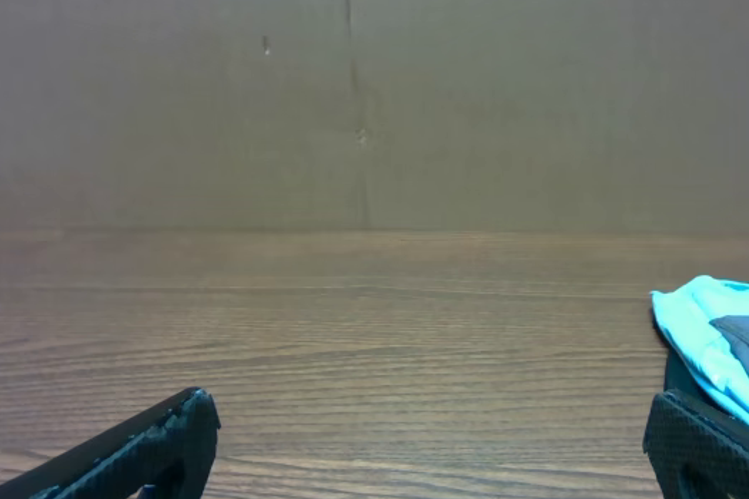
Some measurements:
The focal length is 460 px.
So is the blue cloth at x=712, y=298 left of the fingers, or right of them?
Right.
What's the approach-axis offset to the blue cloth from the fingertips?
0.311m.
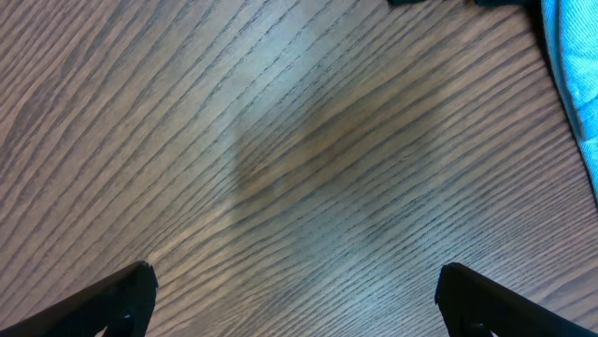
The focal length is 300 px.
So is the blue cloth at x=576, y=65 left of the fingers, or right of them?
Right.
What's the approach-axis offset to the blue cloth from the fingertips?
0.076m.
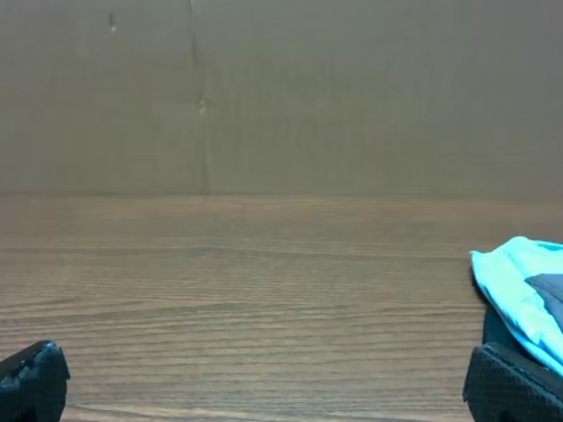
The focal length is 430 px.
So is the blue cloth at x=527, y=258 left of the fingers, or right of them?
Right.
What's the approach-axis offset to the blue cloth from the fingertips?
0.311m.
